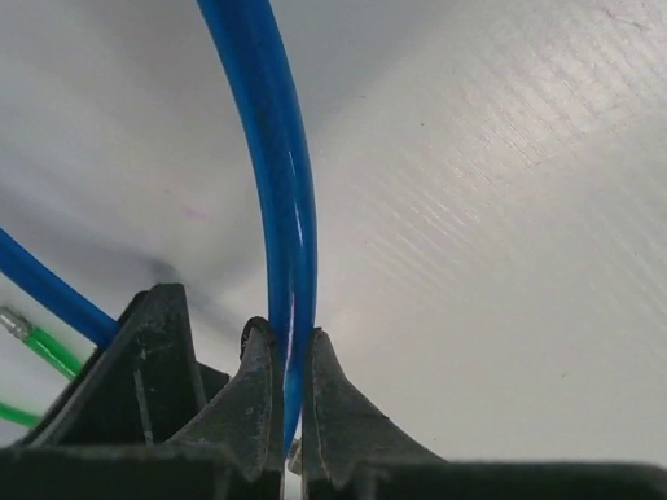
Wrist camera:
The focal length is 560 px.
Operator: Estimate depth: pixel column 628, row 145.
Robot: 0.13 m
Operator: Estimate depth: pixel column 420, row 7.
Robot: 0.12 m
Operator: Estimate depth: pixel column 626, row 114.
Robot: 0.12 m
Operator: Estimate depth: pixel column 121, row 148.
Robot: 0.18 m
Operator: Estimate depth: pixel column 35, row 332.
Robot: 0.34 m
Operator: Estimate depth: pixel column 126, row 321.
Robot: 0.22 m
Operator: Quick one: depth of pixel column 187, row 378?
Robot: 0.21 m
